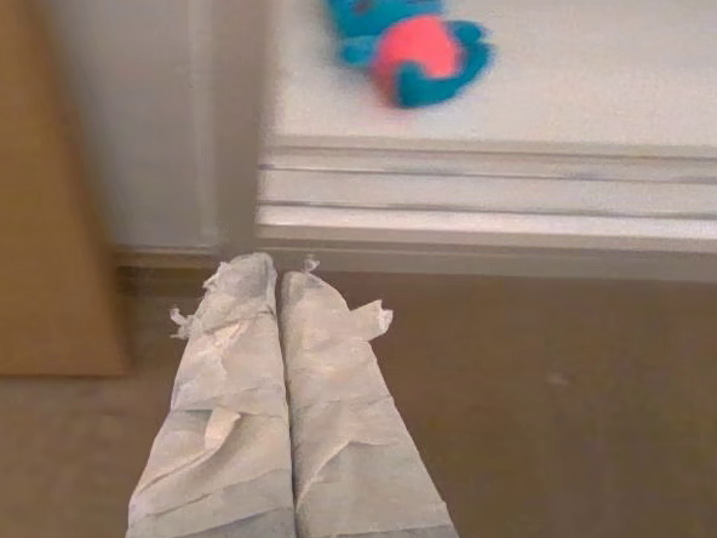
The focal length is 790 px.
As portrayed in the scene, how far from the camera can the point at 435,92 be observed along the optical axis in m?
0.764

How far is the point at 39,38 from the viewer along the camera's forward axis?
13.84 inches

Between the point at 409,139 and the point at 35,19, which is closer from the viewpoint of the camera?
the point at 35,19

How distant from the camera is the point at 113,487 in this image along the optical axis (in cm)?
64.9

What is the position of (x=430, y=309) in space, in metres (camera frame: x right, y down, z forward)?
(0.065, 0.040, 0.783)

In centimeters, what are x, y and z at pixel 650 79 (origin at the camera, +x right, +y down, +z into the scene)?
(27.8, -18.4, 85.5)

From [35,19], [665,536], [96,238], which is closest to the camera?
[35,19]

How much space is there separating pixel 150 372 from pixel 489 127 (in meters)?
0.397

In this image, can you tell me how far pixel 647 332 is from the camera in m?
0.808

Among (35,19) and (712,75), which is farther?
(712,75)

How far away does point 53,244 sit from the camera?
47.7cm

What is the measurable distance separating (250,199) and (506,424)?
0.307 meters

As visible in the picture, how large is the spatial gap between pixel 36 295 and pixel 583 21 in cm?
62.9

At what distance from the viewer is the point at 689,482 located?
2.433 feet

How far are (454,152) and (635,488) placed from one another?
0.340 metres

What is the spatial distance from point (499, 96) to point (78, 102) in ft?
1.448

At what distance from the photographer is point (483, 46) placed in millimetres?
784

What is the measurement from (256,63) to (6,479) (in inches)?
16.24

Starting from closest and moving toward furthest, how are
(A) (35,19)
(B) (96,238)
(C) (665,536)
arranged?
(A) (35,19), (B) (96,238), (C) (665,536)

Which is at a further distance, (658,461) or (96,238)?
(658,461)

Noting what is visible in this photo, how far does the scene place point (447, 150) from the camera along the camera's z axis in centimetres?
78.4

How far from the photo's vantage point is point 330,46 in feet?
2.692

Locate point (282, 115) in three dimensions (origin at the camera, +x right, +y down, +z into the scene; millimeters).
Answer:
(-76, -148, 773)
